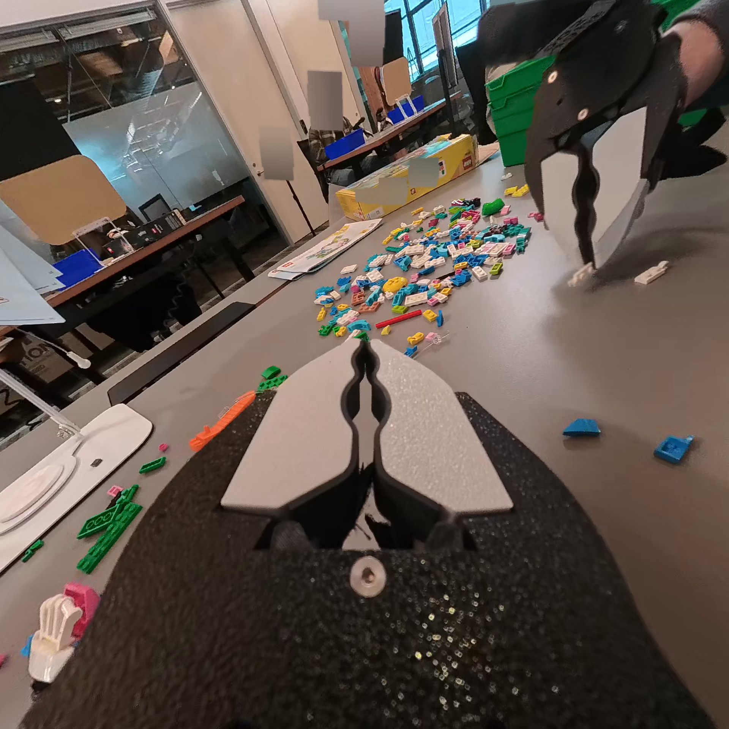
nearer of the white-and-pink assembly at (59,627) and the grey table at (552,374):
white-and-pink assembly
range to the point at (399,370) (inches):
4.2
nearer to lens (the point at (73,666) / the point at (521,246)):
point at (73,666)
